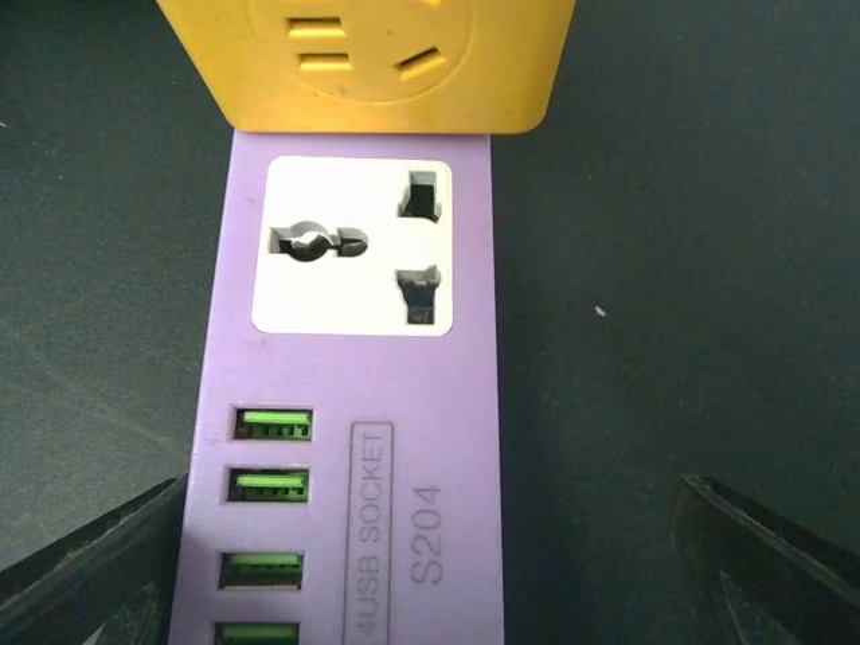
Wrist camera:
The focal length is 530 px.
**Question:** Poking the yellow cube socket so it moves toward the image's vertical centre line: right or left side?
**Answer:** left

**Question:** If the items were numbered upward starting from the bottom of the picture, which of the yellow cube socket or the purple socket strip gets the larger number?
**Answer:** the yellow cube socket

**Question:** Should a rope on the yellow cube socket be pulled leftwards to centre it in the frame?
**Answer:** no

